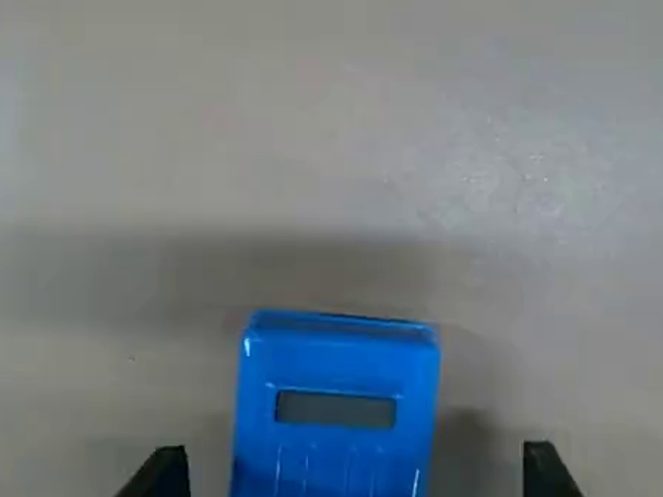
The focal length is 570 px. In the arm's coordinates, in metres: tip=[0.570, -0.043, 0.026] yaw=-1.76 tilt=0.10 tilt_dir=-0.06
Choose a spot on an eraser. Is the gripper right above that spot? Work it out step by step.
Eraser: pixel (338, 444)
Going straight down, the gripper lands at: (360, 447)
Offset right in the picture ≈ -0.005 m
Offset up in the picture ≈ 0.005 m
Picture right, in the arm's axes = (cos(yaw), sin(yaw)) = (cos(-1.76), sin(-1.76)) = (-0.188, -0.982)
Picture up, in the arm's axes = (-sin(yaw), cos(yaw)) = (0.982, -0.188)
Move = offset right * picture right + offset up * picture up = -0.005 * (-0.188, -0.982) + 0.005 * (0.982, -0.188) = (0.006, 0.004) m
New position = tip + move = (0.570, -0.043) + (0.006, 0.004) = (0.576, -0.039) m
Distance to move = sqrt(0.006^2 + 0.004^2) = 0.007 m
Lined up (within 0.02 m)? 0.007 < 0.02, so yes
